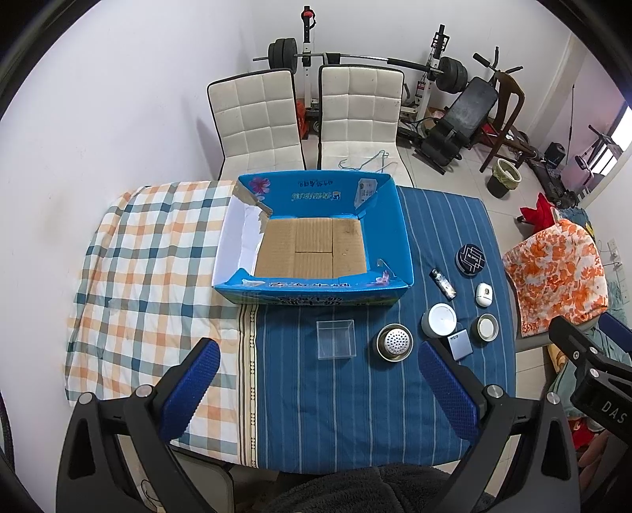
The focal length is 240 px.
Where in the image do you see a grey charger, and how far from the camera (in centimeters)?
(460, 344), 41.2 centimeters

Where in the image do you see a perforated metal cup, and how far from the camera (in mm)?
(394, 342), 395 mm

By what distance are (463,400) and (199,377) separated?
11.1 cm

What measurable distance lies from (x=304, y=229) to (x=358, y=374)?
1.061 feet

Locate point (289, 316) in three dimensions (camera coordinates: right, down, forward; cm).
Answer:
(-5.3, 9.1, 46.2)

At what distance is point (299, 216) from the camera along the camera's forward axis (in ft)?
1.78

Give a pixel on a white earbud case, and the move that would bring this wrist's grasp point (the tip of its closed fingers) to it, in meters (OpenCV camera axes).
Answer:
[484,295], offset (0.386, 0.025, 0.329)

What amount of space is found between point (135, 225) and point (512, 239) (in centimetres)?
198.0

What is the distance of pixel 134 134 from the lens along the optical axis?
53.2 cm

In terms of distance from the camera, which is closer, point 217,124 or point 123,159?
point 123,159

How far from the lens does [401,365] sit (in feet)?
1.39

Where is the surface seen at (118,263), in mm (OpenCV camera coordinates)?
(-491, -16, 452)

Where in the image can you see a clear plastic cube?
(336,338)

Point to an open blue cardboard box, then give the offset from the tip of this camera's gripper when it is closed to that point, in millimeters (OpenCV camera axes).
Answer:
(395, 225), offset (148, -118, 302)

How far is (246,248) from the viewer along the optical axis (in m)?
0.49

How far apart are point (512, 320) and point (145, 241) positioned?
3.033 feet

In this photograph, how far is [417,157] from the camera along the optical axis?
152.8 centimetres

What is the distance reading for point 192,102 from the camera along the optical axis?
0.81 m

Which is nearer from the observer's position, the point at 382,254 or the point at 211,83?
the point at 382,254

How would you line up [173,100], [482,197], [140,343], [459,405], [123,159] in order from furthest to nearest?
[482,197], [173,100], [123,159], [140,343], [459,405]

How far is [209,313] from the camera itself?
1.489 ft

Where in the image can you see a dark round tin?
(469, 259)

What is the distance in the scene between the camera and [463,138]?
4.027 ft
